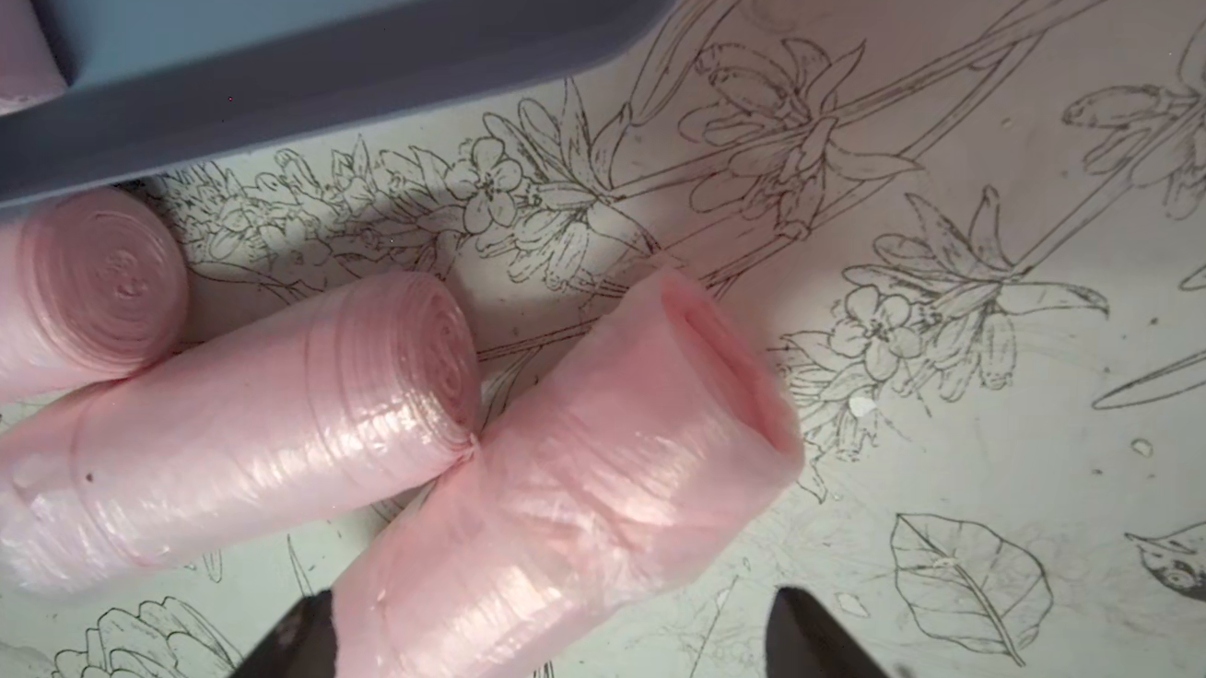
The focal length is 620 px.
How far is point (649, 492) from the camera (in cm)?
12.1
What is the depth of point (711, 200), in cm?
15.2
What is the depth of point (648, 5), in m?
0.138
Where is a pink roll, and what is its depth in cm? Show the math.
Position in the image: (626, 468)
Edges: (468, 461), (613, 611)
Apparent size = √((613 − 468)² + (611 − 461)²) = 209 px
Actual size ≈ 4.3 cm
Depth = focal length × actual size ÷ apparent size = 620 × 4.3 ÷ 209 = 12.8 cm
